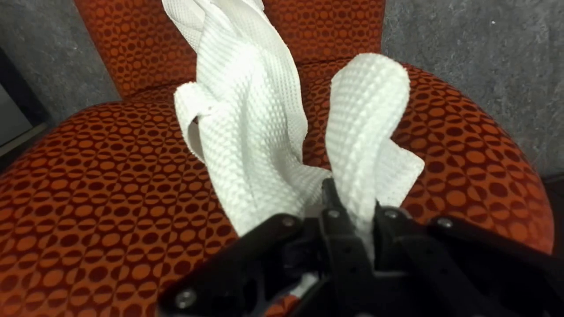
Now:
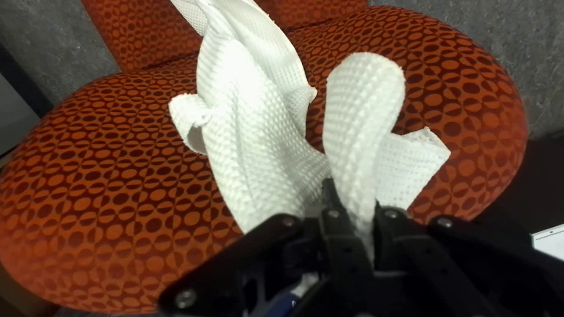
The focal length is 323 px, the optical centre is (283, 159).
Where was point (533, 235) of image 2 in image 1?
hidden
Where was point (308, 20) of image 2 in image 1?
[317, 56]
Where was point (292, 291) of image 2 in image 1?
moved
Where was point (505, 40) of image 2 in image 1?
[508, 82]
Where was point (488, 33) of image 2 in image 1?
[492, 74]
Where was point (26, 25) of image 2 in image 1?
[22, 20]
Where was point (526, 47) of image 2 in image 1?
[528, 92]
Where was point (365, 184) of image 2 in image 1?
moved
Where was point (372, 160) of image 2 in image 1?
moved
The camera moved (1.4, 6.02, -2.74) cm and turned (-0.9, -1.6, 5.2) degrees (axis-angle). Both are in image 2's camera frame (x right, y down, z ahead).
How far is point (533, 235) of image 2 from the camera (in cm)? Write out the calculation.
Match in image 1: hidden, so can't triangulate
Depth ≈ 98.9 cm
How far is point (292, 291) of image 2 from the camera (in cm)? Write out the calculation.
Match in image 1: it moved, so can't triangulate
Depth ≈ 12.2 cm
